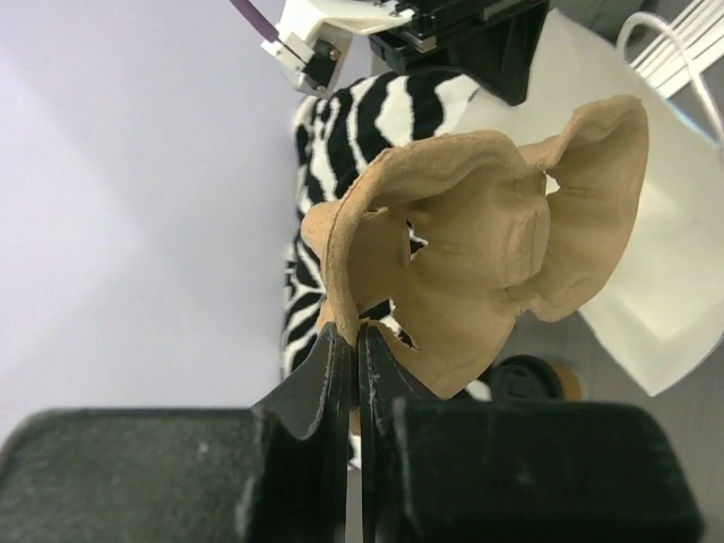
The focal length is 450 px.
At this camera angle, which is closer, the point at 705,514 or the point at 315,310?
the point at 705,514

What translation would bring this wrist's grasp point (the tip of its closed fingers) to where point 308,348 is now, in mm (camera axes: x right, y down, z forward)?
(-77, 92, 506)

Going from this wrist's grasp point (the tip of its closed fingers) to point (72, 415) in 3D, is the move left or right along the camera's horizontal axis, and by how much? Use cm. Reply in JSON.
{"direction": "left", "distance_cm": 1.9}

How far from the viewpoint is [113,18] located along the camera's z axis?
0.599 meters

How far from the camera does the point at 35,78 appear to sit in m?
0.546

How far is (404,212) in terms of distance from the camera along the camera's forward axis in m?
0.170

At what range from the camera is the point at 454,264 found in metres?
0.187

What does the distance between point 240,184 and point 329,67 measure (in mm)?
526

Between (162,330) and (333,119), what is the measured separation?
41.4cm

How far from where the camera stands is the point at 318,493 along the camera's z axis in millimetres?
58

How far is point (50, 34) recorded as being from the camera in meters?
0.554

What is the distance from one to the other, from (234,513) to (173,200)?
701 mm

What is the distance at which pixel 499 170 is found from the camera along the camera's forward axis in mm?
163

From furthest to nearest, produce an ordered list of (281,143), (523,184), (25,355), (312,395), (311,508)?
(281,143) → (25,355) → (523,184) → (312,395) → (311,508)

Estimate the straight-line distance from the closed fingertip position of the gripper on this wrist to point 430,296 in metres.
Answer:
0.053

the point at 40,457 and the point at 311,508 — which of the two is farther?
the point at 311,508

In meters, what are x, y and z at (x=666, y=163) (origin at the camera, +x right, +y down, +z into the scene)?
(0.196, -0.071, 0.284)

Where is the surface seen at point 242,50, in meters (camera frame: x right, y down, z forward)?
(-0.198, -0.368, 0.725)

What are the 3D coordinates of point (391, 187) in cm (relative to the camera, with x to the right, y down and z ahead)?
(0.9, -2.6, 13.3)

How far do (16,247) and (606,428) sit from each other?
674mm

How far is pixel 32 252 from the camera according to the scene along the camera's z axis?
0.549 meters

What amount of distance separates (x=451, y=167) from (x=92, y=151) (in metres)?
0.608

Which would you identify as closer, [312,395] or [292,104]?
[312,395]

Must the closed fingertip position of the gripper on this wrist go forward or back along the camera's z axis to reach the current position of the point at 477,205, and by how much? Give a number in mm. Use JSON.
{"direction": "forward", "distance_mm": 22}

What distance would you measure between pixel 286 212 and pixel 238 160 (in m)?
0.122

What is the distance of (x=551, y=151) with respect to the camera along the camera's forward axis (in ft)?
0.555

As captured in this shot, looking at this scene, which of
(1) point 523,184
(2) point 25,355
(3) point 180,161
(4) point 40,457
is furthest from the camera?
(3) point 180,161
